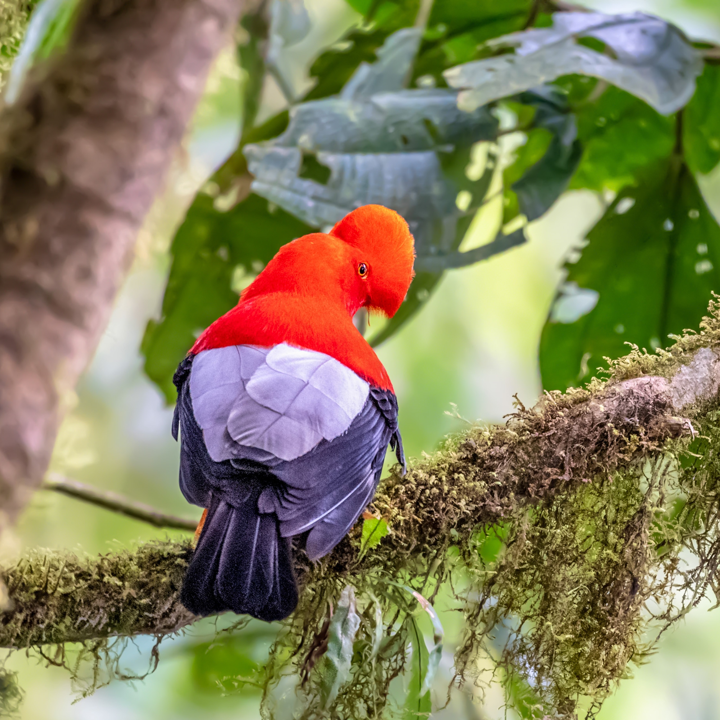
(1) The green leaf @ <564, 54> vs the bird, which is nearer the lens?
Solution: The bird.
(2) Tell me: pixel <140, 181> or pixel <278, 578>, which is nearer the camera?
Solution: Pixel <140, 181>.
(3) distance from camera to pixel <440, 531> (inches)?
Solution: 27.6 inches.
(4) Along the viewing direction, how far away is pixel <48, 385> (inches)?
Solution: 16.6 inches.
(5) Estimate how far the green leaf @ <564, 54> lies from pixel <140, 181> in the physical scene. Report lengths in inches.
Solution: 21.4 inches.
